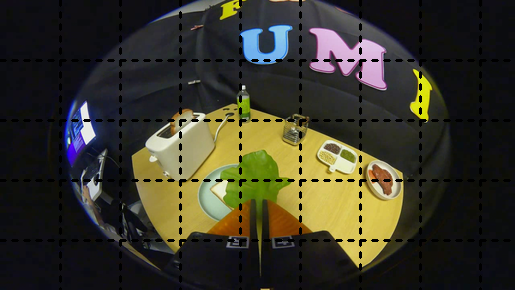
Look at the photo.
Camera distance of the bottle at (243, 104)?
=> Roughly 23.0 in
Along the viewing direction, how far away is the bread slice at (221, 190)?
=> Roughly 12.5 in
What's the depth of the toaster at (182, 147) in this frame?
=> Roughly 12.6 in
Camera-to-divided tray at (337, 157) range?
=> Roughly 16.4 in
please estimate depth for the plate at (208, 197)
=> Roughly 12.4 in
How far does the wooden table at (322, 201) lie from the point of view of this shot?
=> Roughly 12.2 in
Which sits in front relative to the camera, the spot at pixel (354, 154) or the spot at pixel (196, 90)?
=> The spot at pixel (354, 154)
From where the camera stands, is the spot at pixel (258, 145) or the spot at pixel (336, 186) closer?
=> The spot at pixel (336, 186)
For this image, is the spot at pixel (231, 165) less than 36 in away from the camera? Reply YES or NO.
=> YES
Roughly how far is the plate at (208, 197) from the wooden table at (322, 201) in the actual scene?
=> Roughly 12.3 in
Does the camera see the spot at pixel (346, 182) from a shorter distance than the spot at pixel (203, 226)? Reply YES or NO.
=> NO
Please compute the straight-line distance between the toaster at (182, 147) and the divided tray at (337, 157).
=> Roughly 19.8 in
